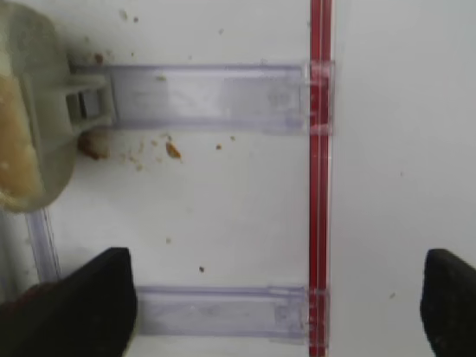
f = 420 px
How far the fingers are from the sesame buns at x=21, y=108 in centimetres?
10.8cm
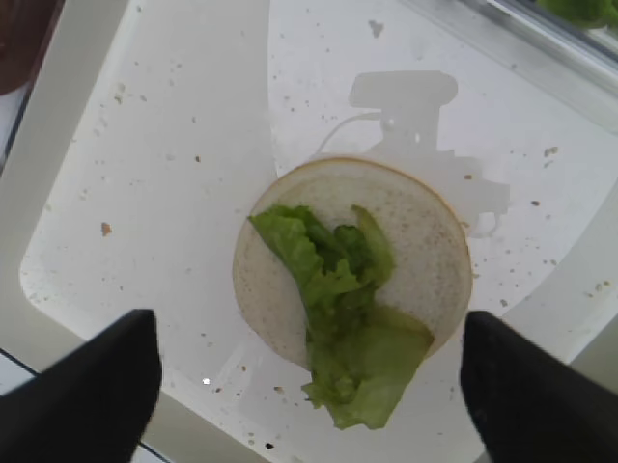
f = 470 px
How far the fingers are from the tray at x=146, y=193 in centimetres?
12.9cm
